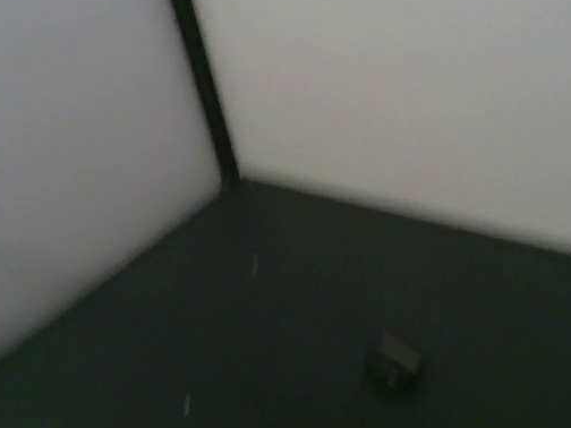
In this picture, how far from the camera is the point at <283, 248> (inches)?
about 26.7in

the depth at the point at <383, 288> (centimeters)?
about 57.8cm

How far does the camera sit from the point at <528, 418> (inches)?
about 16.5in

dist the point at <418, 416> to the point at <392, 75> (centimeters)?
about 41.4cm

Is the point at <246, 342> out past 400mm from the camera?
yep

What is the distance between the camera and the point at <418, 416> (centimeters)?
about 43.7cm

